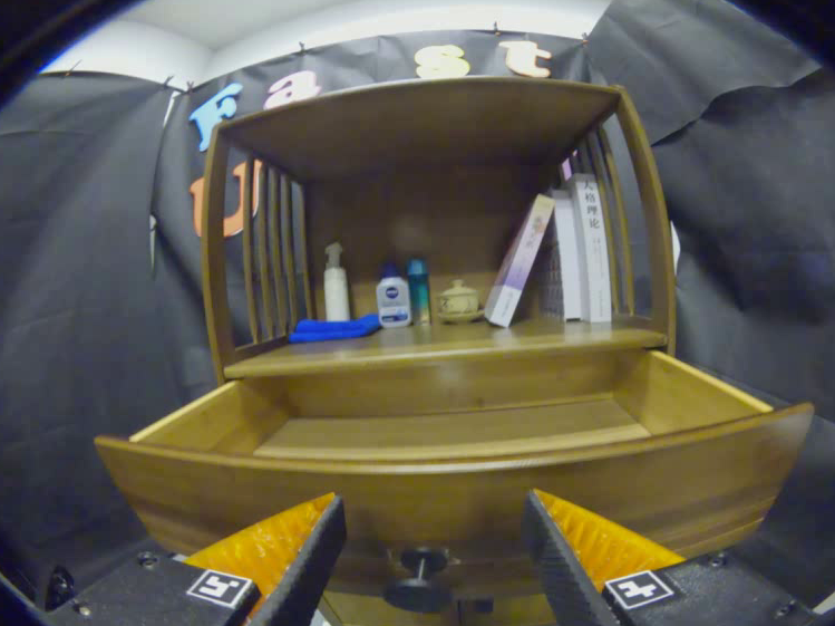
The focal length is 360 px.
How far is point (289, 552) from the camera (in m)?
0.095
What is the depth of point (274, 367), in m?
0.404
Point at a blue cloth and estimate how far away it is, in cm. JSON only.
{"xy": [314, 331], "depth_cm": 61.4}
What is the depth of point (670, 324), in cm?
36.8
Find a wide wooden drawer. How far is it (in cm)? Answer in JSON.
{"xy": [612, 429], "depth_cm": 40.4}
